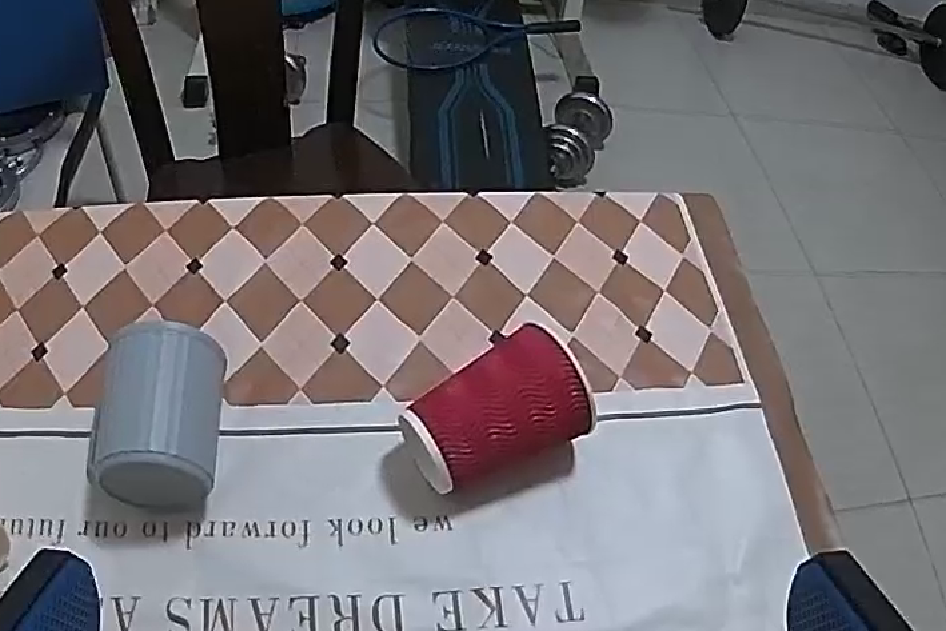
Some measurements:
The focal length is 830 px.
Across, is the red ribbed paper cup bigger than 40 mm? yes
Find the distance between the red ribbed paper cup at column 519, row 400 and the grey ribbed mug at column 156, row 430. 226 mm
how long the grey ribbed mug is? 122 mm
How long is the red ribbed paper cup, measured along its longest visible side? 118 mm
